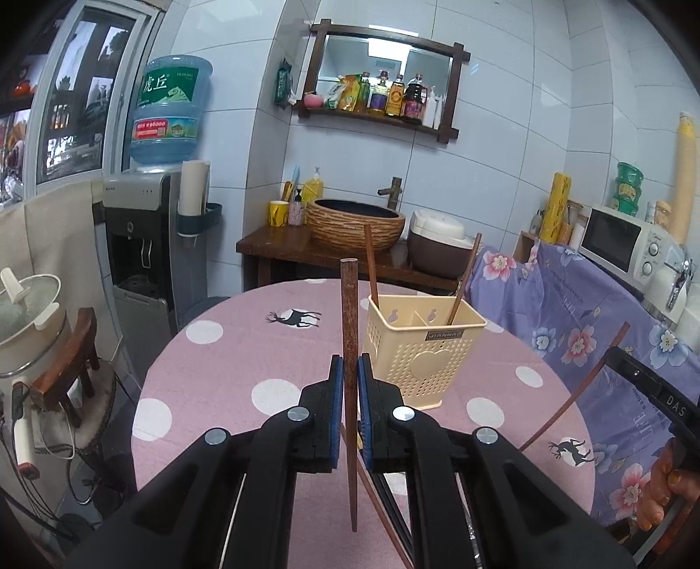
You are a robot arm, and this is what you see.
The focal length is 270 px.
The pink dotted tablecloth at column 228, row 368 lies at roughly 14.3 in from the camera.
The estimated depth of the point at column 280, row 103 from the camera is 32.0 in.
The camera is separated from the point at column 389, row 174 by 45.7 in.
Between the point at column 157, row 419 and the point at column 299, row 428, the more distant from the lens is the point at column 157, row 419.
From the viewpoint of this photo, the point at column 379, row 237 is 35.3 in away.
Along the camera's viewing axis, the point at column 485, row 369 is 18.1 in out.
